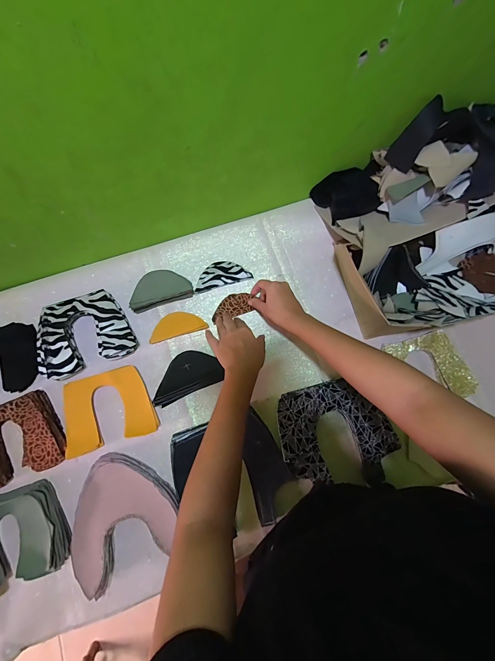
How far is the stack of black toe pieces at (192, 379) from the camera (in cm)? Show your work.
Edge pixels: (152, 401), (223, 368)
True size ≈ 14.2 cm
Apparent size = sqrt((223 - 152)^2 + (401 - 368)^2) = 78 px
Focal length ≈ 290 px
Distance = focal length * true size / apparent size = 290 * 14.2 / 78 = 52.8 cm
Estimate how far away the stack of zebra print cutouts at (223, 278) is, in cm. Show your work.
Edge pixels: (194, 290), (253, 274)
True size ≈ 12.2 cm
Apparent size = sqrt((253 - 194)^2 + (290 - 274)^2) = 61 px
Distance = focal length * true size / apparent size = 290 * 12.2 / 61 = 58.0 cm
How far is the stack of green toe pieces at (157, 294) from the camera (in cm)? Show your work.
Edge pixels: (129, 305), (192, 285)
True size ≈ 12.7 cm
Apparent size = sqrt((192 - 129)^2 + (305 - 285)^2) = 66 px
Distance = focal length * true size / apparent size = 290 * 12.7 / 66 = 55.8 cm
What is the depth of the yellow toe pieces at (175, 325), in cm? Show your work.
Edge pixels: (149, 341), (208, 324)
True size ≈ 11.6 cm
Apparent size = sqrt((208 - 149)^2 + (341 - 324)^2) = 61 px
Distance = focal length * true size / apparent size = 290 * 11.6 / 61 = 55.1 cm
